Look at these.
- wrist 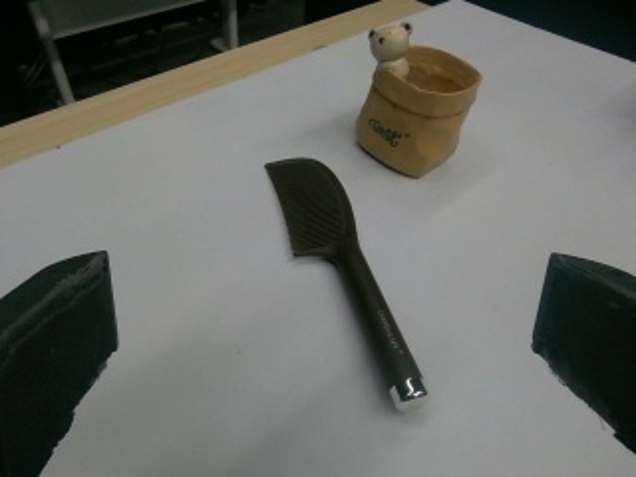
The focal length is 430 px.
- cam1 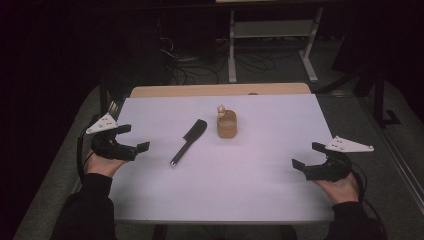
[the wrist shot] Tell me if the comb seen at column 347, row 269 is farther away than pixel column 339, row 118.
No
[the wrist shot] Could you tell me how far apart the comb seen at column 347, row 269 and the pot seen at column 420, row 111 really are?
0.132 metres
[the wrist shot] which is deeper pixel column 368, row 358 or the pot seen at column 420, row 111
The pot seen at column 420, row 111
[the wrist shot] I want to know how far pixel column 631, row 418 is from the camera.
0.073 metres
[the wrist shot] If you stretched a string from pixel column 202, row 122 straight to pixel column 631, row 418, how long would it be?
0.383 metres
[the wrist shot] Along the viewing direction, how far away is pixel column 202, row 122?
0.393 metres
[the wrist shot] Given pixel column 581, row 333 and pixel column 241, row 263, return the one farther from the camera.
Pixel column 241, row 263
